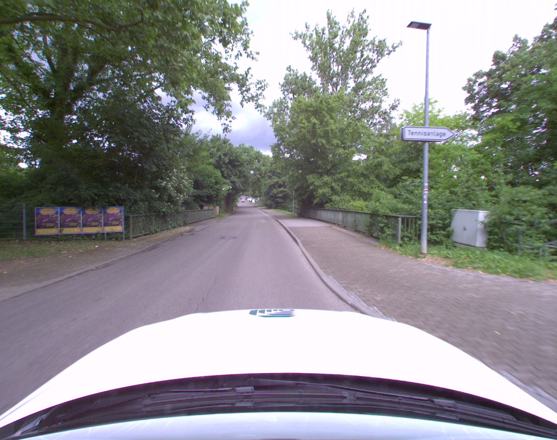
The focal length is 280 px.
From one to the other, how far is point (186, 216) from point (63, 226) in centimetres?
854

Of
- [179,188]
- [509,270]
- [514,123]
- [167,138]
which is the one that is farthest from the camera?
[514,123]

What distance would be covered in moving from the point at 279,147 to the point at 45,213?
64.9 feet

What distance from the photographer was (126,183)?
1183cm

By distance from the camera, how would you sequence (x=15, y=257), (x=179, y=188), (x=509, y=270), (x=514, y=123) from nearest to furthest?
(x=509, y=270), (x=15, y=257), (x=179, y=188), (x=514, y=123)

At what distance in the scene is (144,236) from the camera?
482 inches

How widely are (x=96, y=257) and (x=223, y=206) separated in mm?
29930

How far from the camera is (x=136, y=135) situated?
9.15 metres

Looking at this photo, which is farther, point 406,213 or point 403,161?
point 403,161

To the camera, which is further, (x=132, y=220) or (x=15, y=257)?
(x=132, y=220)

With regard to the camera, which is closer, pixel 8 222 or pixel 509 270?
pixel 509 270

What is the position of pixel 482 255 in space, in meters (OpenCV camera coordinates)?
(4.69, 0.79, 6.70)

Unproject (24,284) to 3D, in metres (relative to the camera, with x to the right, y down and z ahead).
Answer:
(-5.03, 1.25, 5.40)

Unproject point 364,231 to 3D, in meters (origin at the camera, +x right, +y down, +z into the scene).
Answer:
(3.82, 0.49, 12.68)

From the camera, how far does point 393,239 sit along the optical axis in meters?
9.51

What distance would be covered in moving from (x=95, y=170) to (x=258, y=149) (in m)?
65.7

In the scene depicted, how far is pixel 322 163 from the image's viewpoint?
22743 mm

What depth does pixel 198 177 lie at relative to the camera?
25.4 m

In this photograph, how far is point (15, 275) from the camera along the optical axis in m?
5.98

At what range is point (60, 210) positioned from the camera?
1008 centimetres

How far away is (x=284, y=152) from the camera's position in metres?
26.0

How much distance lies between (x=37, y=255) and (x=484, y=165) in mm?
21169

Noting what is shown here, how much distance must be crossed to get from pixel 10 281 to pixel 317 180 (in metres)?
19.7
